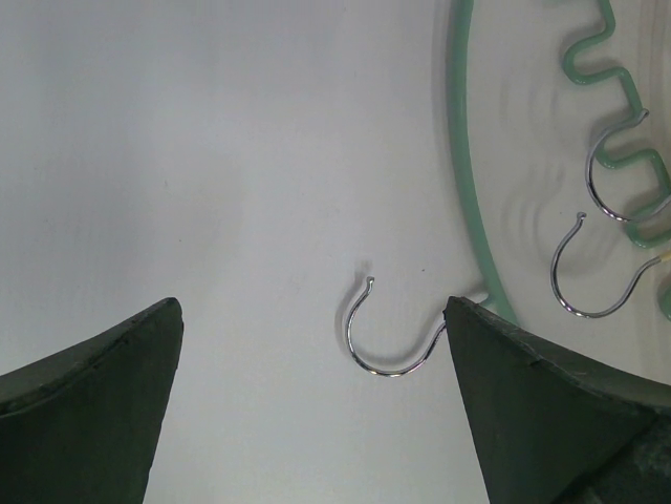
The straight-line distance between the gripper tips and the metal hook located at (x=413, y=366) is 11.9 centimeters.
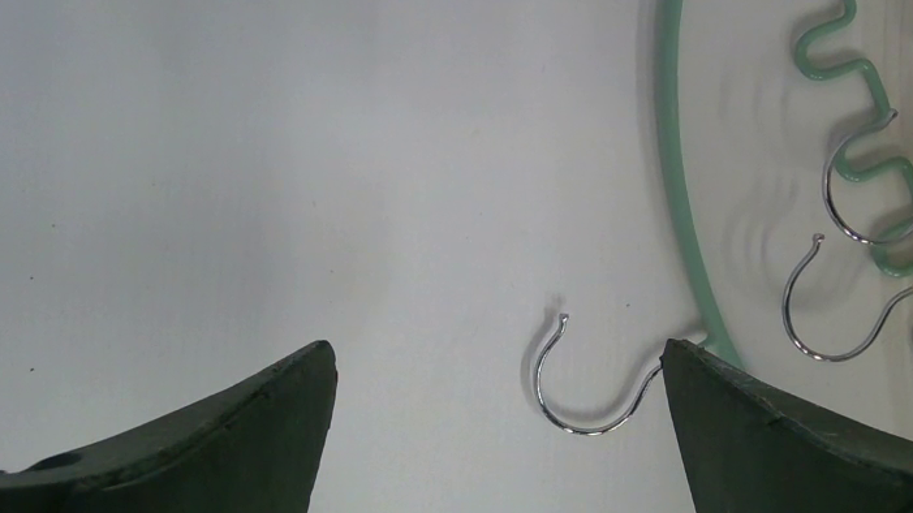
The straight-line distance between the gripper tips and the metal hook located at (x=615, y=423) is 12.1 centimeters.
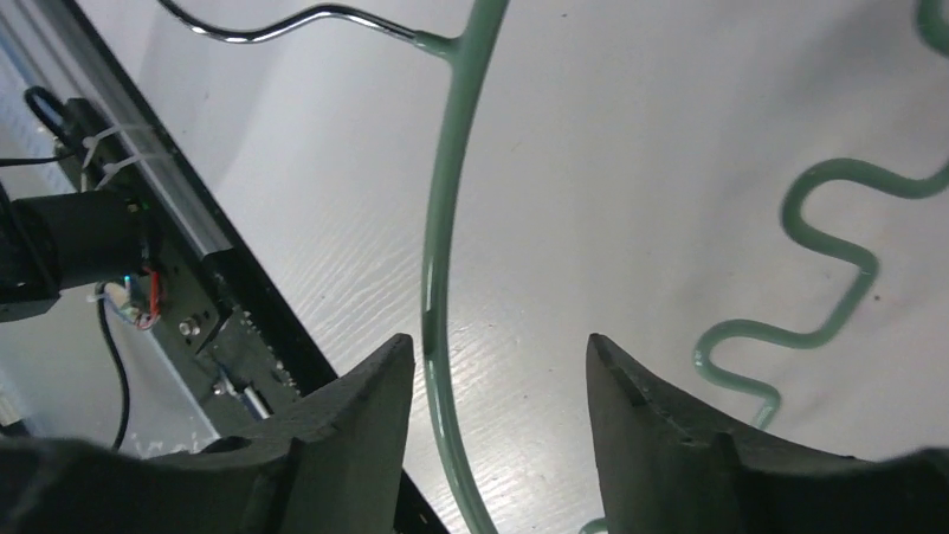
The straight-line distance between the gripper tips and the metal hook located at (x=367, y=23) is 18.4 centimeters.
